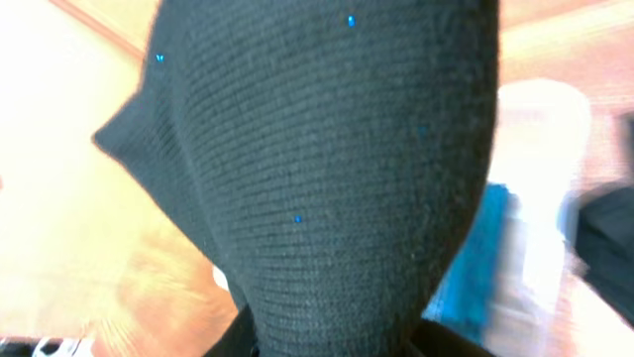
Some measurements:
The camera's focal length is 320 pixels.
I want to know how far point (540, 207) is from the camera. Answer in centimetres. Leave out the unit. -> 35.8
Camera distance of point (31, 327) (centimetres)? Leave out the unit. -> 79.3
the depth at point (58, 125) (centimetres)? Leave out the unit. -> 79.4
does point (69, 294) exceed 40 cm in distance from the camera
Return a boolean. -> True
